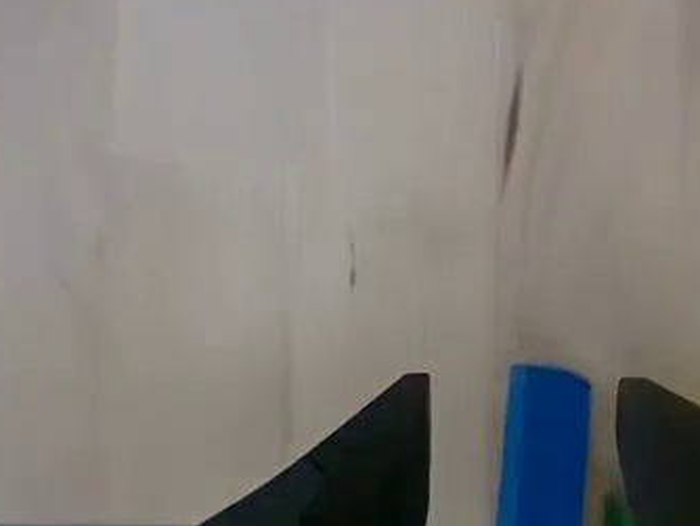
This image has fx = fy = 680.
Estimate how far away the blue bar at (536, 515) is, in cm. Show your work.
Real span: about 1.8 cm
Endpoints: (497, 512), (580, 520)
Span in pixels = sqrt((580 - 497)^2 + (520 - 512)^2) = 83 px
Distance from the camera = focal length * real span / span in pixels = 680 * 1.8 / 83 = 14.7 cm
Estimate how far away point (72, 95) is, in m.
0.164
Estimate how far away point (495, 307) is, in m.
0.166
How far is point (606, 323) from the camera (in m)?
0.167
